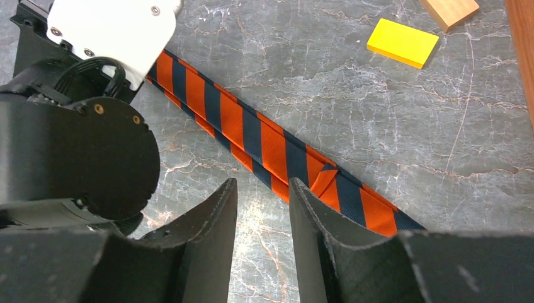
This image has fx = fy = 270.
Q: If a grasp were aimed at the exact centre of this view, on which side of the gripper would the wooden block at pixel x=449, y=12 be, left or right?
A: right
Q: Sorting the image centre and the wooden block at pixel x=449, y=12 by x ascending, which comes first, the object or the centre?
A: the centre
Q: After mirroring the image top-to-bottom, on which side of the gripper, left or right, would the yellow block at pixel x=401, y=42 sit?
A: right
